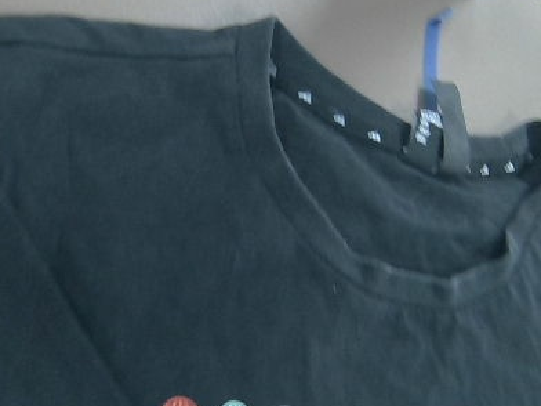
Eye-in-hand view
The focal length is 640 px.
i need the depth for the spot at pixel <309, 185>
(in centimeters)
That's 29.7 cm.

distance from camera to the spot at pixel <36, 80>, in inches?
9.8 in, roughly.

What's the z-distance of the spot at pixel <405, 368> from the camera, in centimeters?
It's about 29.2 cm away.

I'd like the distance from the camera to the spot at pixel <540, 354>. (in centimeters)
It's 33.9 cm away.

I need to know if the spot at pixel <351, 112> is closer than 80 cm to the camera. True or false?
True

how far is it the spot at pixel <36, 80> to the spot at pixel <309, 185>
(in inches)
Around 4.9 in.

